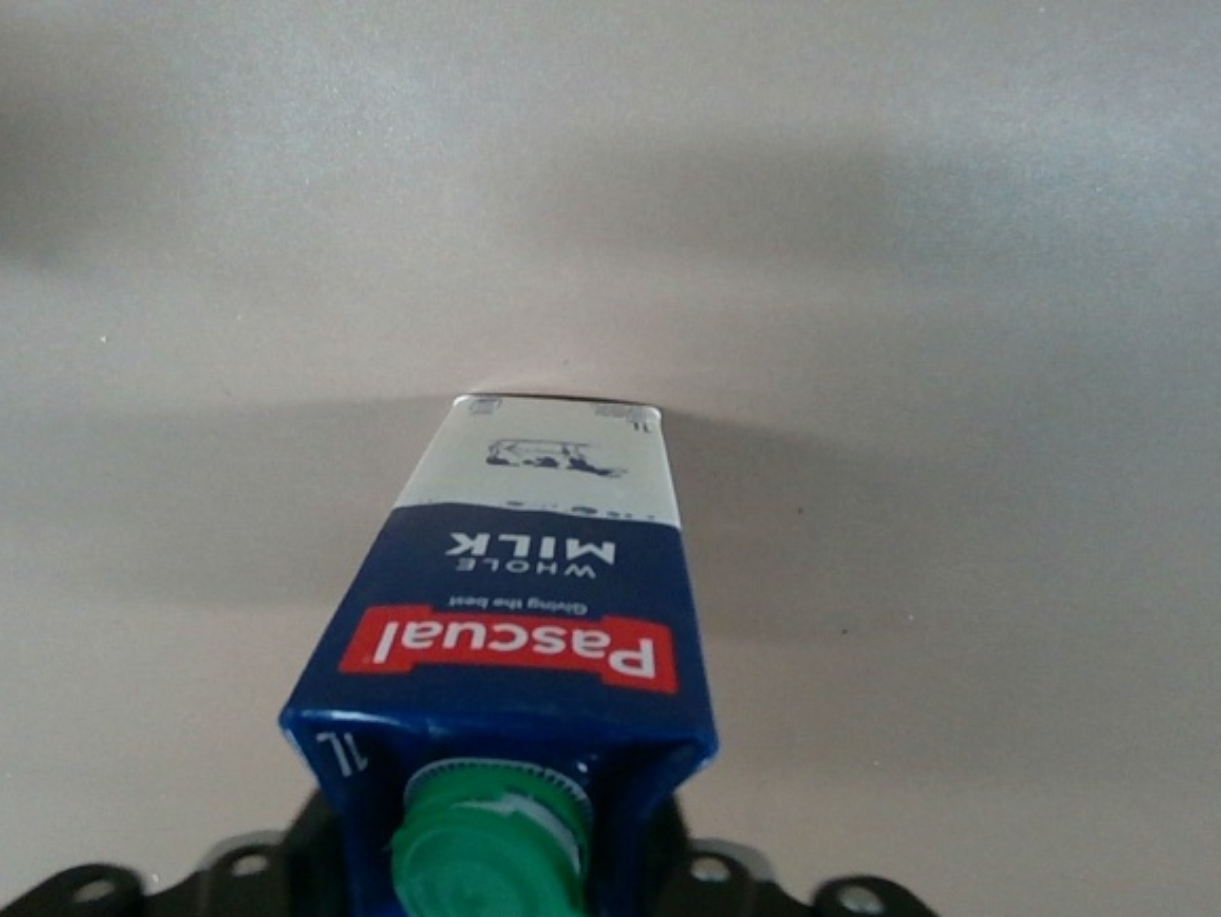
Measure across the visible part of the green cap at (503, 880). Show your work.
Real size ~ 2.8 cm
Endpoints: (393, 880), (581, 880)
Apparent size = 581 - 393 = 188 px
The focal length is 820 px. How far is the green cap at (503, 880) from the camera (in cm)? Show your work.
Distance = focal length * real size / apparent size = 820 * 2.8 / 188 = 12.2 cm
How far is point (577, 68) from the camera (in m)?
0.25
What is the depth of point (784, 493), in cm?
30.4
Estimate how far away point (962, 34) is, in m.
0.24
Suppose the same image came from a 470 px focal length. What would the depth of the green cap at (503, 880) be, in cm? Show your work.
Distance = focal length * real size / apparent size = 470 * 2.8 / 188 = 7.0 cm
